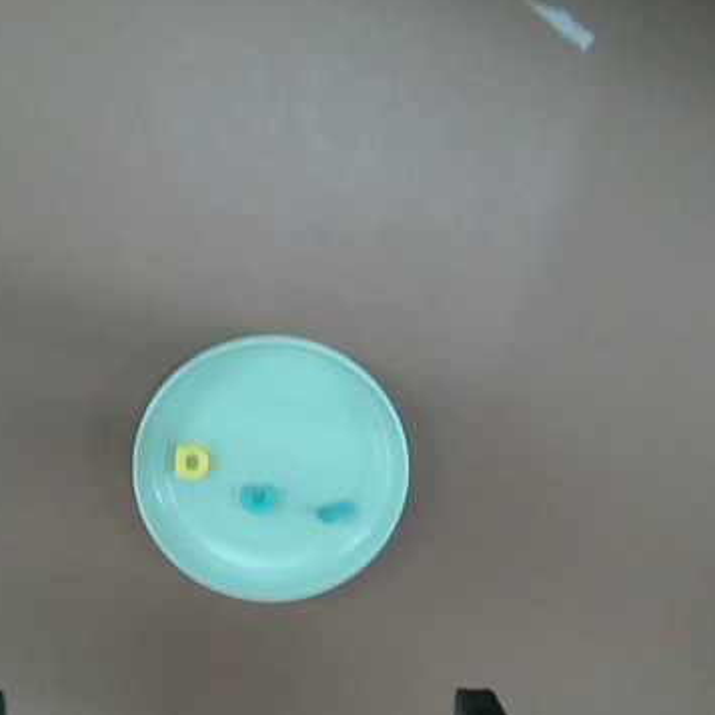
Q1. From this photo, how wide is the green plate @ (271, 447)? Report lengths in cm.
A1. 20 centimetres

